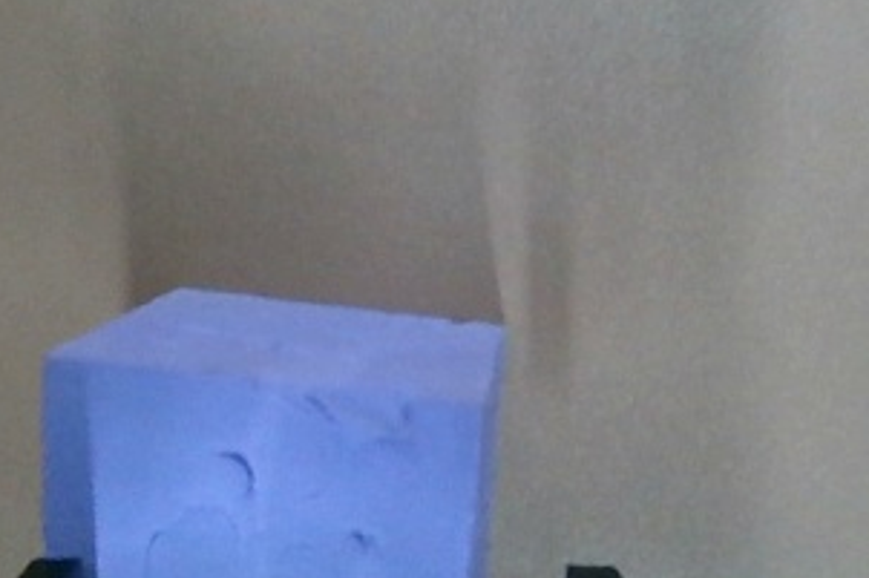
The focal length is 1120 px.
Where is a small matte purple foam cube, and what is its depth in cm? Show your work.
Location: (274, 470)
Endpoints: (48, 524), (483, 568)
Size in the image = sqrt((483 - 48)**2 + (568 - 524)**2) = 437 px
Physical size ~ 6.1 cm
Distance = focal length * physical size / size in the image = 1120 * 6.1 / 437 = 15.6 cm
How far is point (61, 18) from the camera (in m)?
0.208
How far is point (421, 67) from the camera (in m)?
0.200
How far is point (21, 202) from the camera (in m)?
0.213
